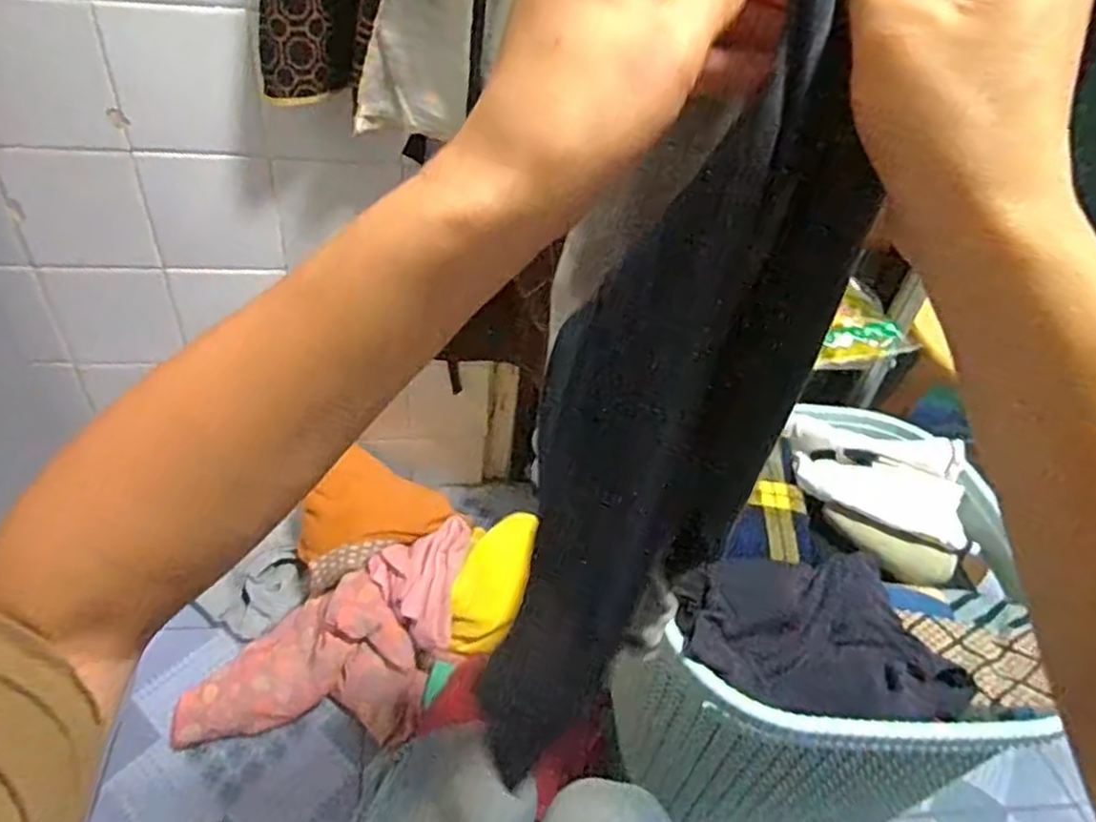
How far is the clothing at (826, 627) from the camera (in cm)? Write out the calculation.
Edges: (687, 655), (954, 663)
Actual size ≈ 25.1 cm
Size in pixels = √((954 - 687)² + (663 - 655)²) = 267 px
Focal length ≈ 720 px
Distance from the camera = focal length · actual size / size in pixels = 720 · 25.1 / 267 = 67.7 cm
